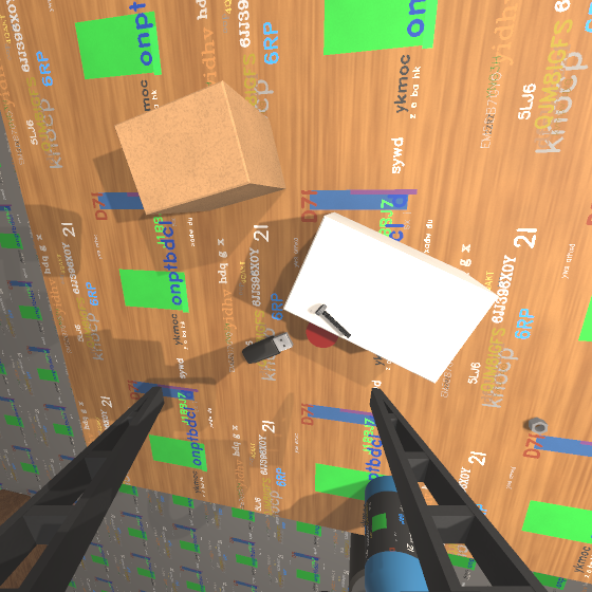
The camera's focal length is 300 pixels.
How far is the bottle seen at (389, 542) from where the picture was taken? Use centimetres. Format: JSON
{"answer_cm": 21.2}
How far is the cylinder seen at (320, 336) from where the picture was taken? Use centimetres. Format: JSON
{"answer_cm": 21.4}
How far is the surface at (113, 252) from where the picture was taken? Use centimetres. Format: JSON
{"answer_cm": 25.6}
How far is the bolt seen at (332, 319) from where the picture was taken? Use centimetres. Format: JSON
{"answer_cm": 16.6}
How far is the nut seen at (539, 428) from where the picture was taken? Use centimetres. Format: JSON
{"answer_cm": 22.0}
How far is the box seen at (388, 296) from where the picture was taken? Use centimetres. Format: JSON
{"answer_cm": 16.0}
